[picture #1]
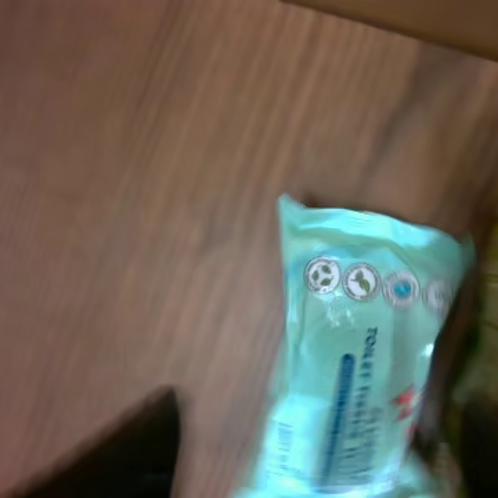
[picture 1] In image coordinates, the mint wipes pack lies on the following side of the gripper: right.
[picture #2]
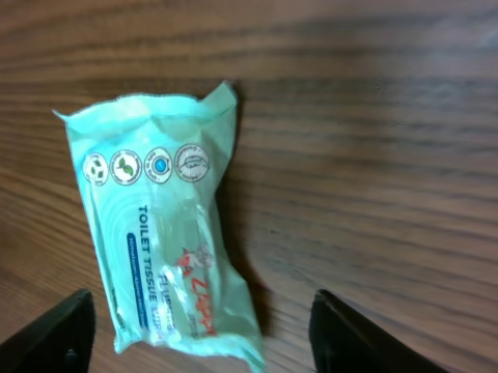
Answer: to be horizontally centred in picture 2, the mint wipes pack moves right.
